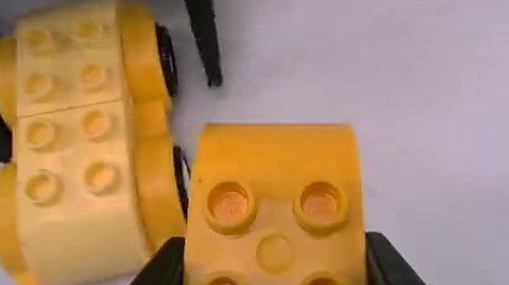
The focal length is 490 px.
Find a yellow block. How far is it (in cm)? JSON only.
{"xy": [274, 284], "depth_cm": 8.0}
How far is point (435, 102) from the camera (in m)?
0.196
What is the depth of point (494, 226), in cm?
17.6
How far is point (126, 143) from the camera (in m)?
0.143
